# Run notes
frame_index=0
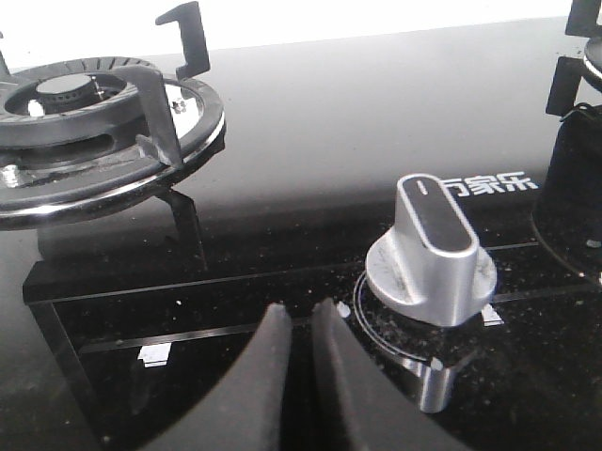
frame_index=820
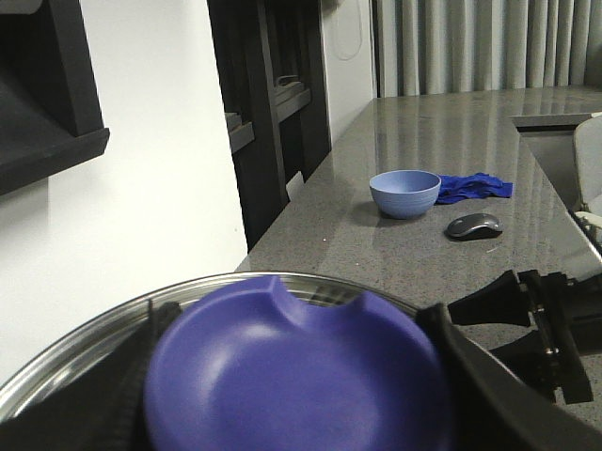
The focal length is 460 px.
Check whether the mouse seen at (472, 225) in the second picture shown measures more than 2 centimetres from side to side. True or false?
True.
